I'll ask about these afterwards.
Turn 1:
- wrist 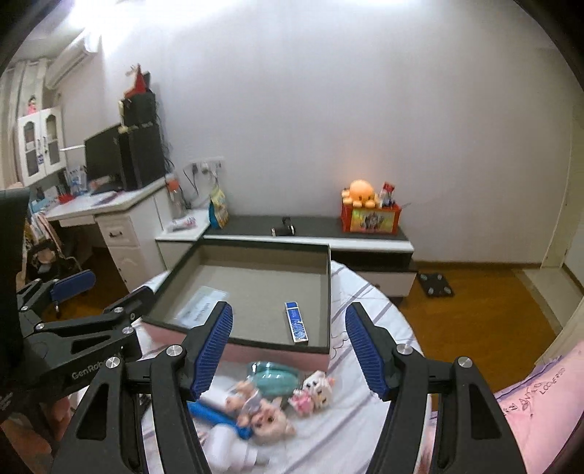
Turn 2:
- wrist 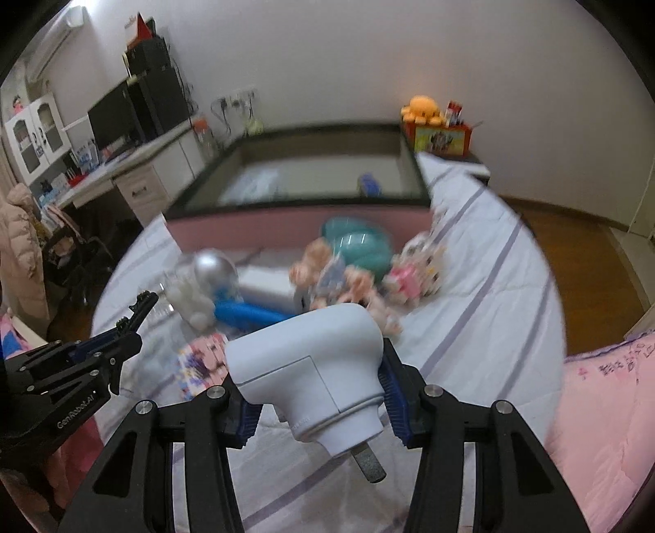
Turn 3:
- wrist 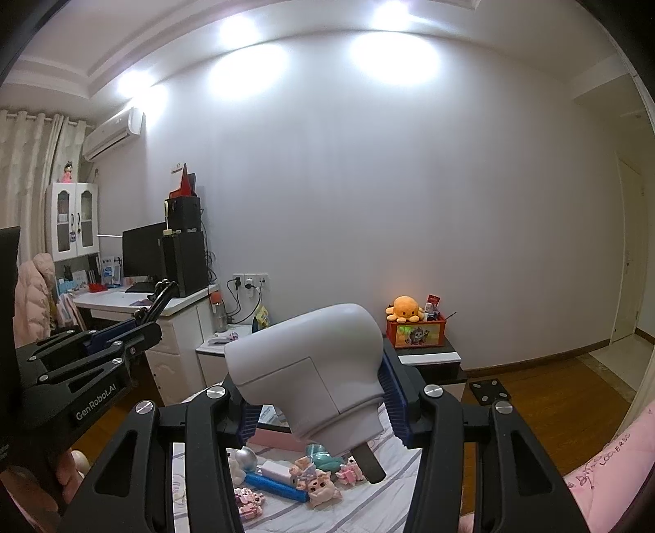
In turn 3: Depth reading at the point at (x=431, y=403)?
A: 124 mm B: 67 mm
B
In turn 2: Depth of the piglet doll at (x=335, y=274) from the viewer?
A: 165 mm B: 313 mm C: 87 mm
A
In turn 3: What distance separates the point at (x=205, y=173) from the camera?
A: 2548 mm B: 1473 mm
B
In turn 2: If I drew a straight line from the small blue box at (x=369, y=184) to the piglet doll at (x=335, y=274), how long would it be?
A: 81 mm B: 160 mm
B
